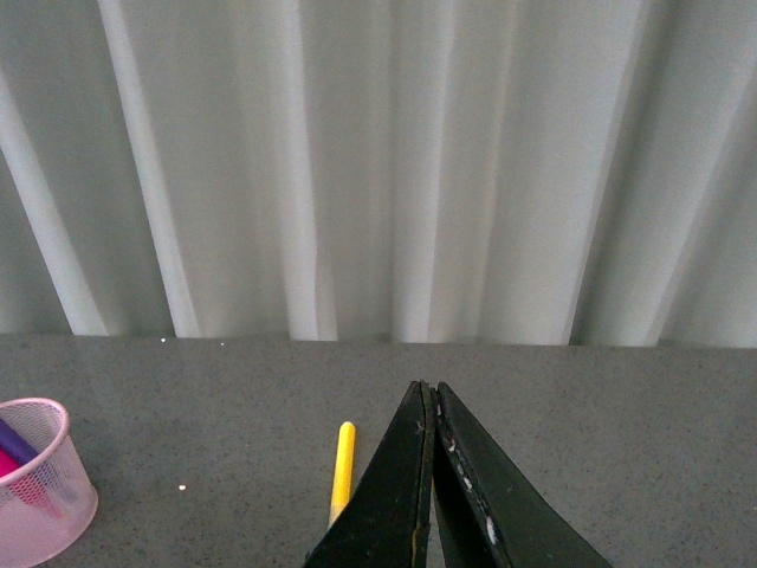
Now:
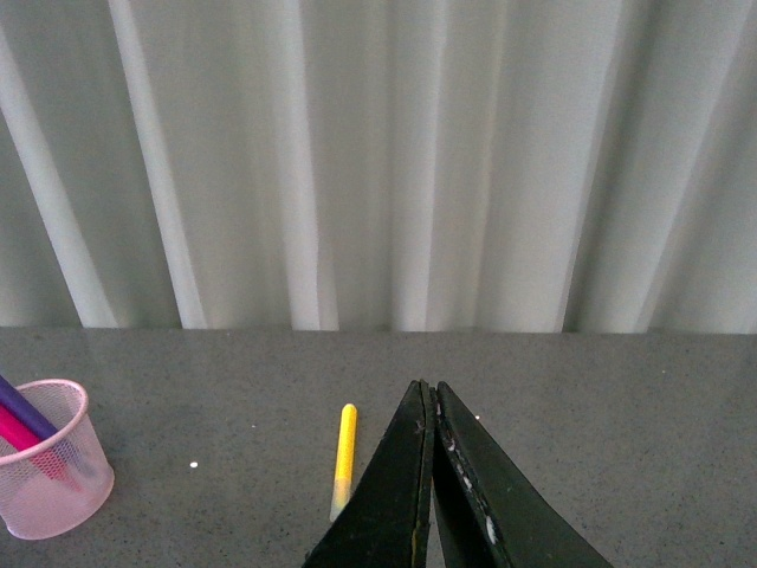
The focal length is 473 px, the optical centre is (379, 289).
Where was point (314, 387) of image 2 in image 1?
[310, 402]
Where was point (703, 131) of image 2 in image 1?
[722, 139]
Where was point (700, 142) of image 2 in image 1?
[719, 150]
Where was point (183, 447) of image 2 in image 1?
[172, 467]
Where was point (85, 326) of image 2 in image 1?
[75, 333]
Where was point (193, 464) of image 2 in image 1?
[182, 486]
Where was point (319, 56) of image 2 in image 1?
[319, 55]
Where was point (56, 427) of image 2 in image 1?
[36, 450]
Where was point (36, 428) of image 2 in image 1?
[14, 452]
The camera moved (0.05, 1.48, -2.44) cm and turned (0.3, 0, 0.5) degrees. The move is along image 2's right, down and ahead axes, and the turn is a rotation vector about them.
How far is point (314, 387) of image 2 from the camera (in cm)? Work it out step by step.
In image 1: (310, 402)
Lens distortion: small
With the camera's turn undone = (310, 402) rotated by (-0.3, 0, -0.5) degrees = (311, 405)
Disparity in y = 405 − 387 = 18 px
Pixels from centre = 405 − 289 = 116 px
Depth = (focal length × move down − pixels from centre × move ahead) / disparity = (473 × 1.48 − 116 × (-2.44)) / 18 = (700.04 − (-283.04)) / 18 = 983.08 / 18 = 54.6 cm
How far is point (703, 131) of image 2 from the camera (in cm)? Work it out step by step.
In image 1: (722, 139)
Lens distortion: small
With the camera's turn undone = (722, 139) rotated by (-0.3, 0, -0.5) degrees = (720, 139)
Disparity in x = 720 − 703 = 17 px
Pixels from centre = 720 − 379 = 341 px
Depth = (focal length × move right − pixels from centre × move ahead) / disparity = (473 × 0.05 − 341 × (-2.44)) / 17 = (23.65 − (-832.04)) / 17 = 855.69 / 17 = 50.3 cm
